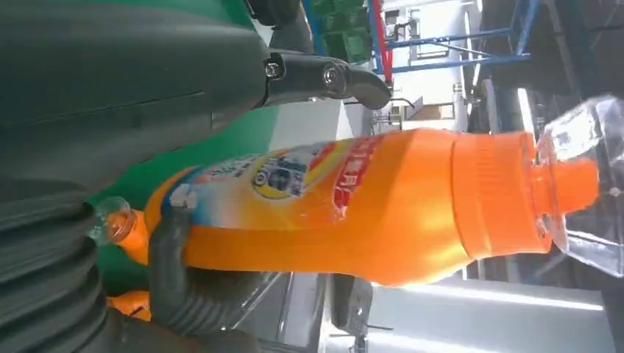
I'd like the distance from the camera to the surface at (129, 193). Report lengths in centimetres.
44 cm
Of the surface at (188, 154) and the surface at (110, 236), which has the smaller depth?
the surface at (110, 236)
If I drew a straight line from the surface at (133, 284) to the surface at (110, 236), how long would it be in centimetres?
12 cm
Check which of the surface at (280, 21) and the surface at (140, 182) is farther from the camera.
the surface at (280, 21)
How far does the camera sit from the surface at (133, 284) in centimetres?
43 cm
how far is the surface at (280, 21) from the surface at (140, 182) in real life
Report lengths in centimetres.
53 cm
